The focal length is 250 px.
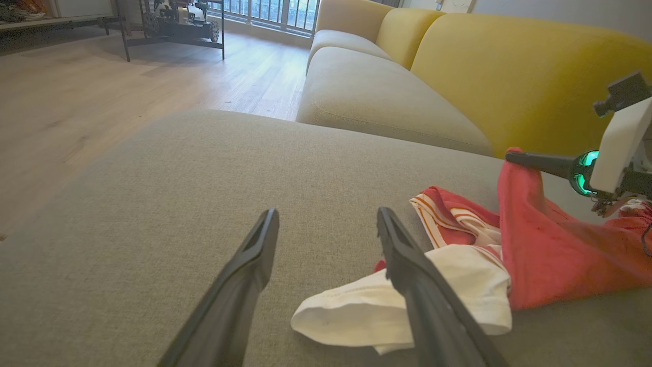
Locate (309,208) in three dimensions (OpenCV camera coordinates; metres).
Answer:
(-0.018, 0.014, 0.258)

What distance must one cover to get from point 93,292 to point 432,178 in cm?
37.4

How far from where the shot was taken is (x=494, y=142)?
2.482ft

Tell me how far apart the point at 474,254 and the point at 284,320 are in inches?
5.47

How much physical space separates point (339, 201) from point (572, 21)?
1271mm

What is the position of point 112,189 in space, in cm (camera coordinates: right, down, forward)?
(-21.1, -0.5, 23.9)

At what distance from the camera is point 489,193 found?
1.147ft

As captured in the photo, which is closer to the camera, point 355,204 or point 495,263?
point 495,263

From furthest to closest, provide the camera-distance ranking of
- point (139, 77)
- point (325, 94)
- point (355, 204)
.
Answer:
point (139, 77) > point (325, 94) > point (355, 204)

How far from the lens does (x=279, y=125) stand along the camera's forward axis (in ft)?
1.40

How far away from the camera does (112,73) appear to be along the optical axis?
138.5cm

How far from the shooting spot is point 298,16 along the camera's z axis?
3.31 meters

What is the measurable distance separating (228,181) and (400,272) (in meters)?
0.23

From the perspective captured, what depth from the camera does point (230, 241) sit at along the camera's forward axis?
0.21 meters

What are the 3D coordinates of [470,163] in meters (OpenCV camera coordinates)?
(0.252, -0.054, 0.432)

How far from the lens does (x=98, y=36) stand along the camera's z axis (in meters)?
1.87

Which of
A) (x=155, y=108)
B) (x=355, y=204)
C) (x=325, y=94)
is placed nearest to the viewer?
(x=355, y=204)

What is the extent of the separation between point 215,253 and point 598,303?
1.221 ft

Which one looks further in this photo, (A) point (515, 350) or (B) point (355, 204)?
(B) point (355, 204)

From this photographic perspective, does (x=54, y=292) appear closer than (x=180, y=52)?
Yes

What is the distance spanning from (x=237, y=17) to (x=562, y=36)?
3.83m

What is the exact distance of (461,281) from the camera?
15.8 cm

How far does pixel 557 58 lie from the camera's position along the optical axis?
0.60 m
